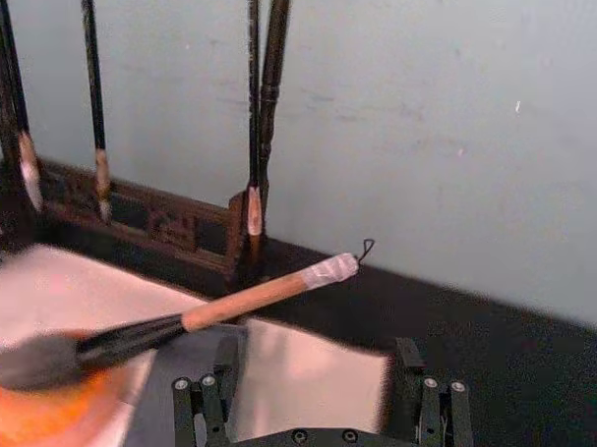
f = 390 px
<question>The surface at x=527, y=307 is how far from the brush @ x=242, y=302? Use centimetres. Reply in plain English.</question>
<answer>35.1 cm or so.</answer>
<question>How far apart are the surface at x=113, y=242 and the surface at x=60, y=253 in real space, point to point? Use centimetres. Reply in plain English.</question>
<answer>Approximately 5.2 cm.</answer>
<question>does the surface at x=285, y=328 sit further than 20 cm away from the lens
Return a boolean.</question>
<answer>True</answer>
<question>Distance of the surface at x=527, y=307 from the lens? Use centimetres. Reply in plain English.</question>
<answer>I'd say 43.0 cm.</answer>
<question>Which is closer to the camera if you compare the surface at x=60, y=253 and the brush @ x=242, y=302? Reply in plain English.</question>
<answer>That would be the brush @ x=242, y=302.</answer>
